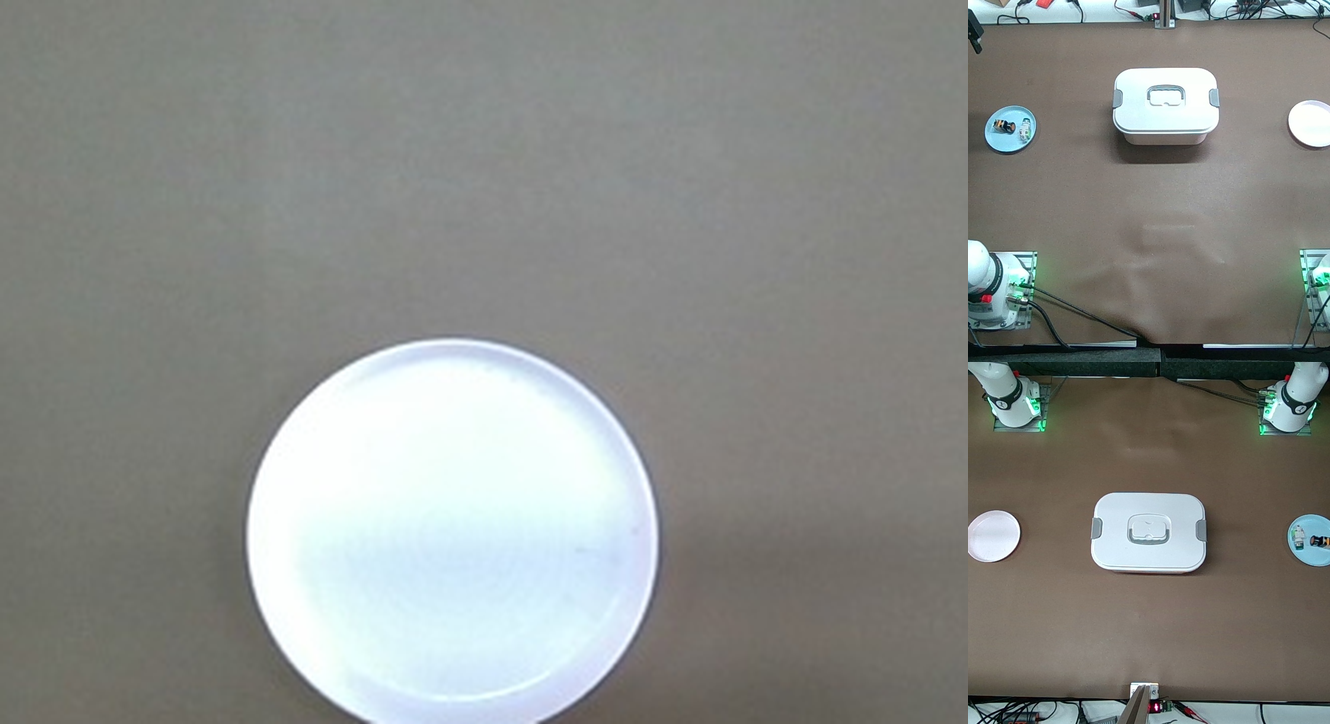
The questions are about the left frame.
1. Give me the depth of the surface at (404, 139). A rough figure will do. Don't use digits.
five hundred seventy-one millimetres
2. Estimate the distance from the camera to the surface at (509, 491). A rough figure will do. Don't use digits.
five hundred seventy millimetres
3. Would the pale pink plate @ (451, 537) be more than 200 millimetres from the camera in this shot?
yes
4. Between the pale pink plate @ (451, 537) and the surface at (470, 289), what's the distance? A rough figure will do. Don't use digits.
one hundred fifteen millimetres
